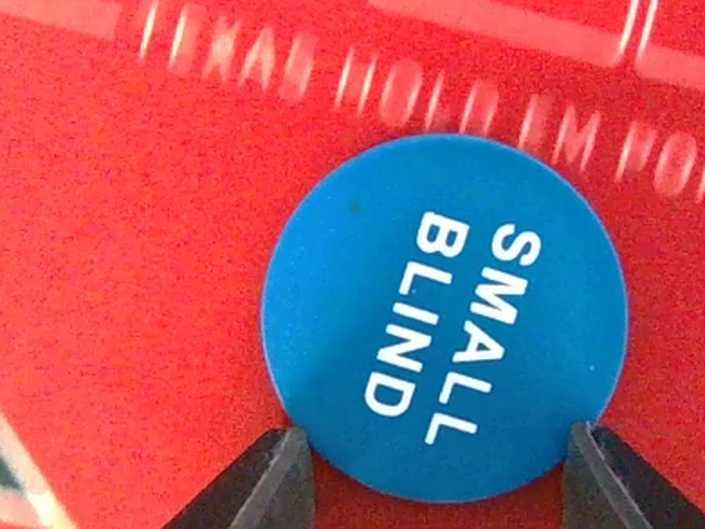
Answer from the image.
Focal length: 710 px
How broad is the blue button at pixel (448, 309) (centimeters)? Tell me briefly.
4.5 cm or so.
